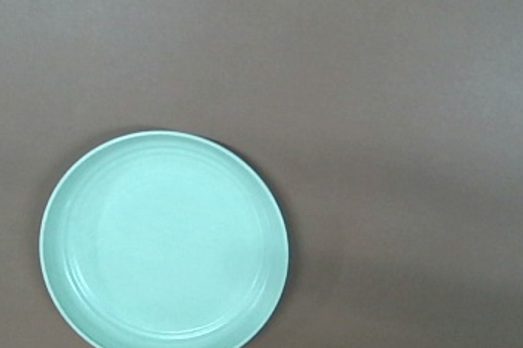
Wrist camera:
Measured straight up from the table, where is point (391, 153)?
0.0 inches
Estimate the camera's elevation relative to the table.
18.3 inches
